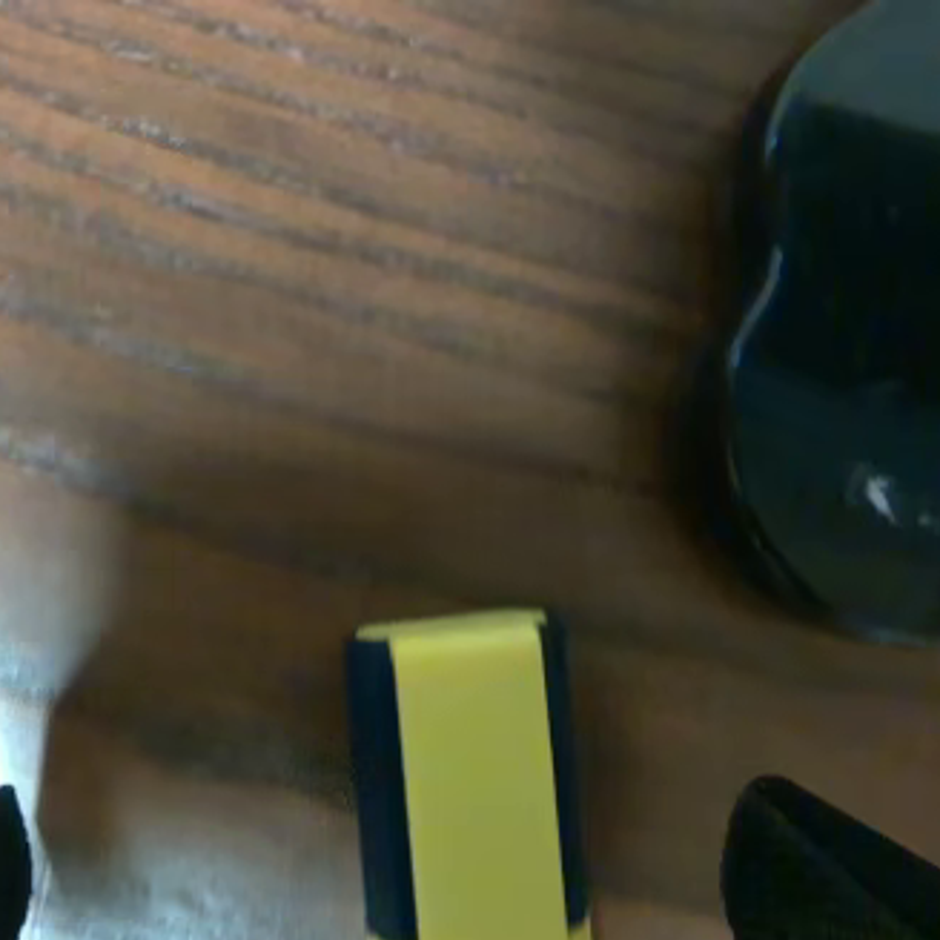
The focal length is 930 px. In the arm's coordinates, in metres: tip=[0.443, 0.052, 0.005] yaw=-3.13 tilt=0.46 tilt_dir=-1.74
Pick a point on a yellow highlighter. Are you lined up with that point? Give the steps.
Yellow highlighter: at (462, 712)
Where the gripper would land: (363, 847)
Offset right in the picture ≈ 0.009 m
Offset up in the picture ≈ 0.015 m
Picture right, in the arm's axes = (cos(yaw), sin(yaw)) = (cos(-3.13), sin(-3.13)) = (-1.000, -0.012)
Picture up, in the arm's axes = (-sin(yaw), cos(yaw)) = (0.012, -1.000)
Move = offset right × picture right + offset up × picture up = 0.009 × (-1.000, -0.012) + 0.015 × (0.012, -1.000) = (-0.009, -0.015) m
Target = tip + move = (0.443, 0.052) + (-0.009, -0.015) = (0.434, 0.037) m
Distance to move = √((-0.009)² + (-0.015)²) = 0.017 m
Lined up (within 0.02 m)? 0.017 < 0.02, so yes
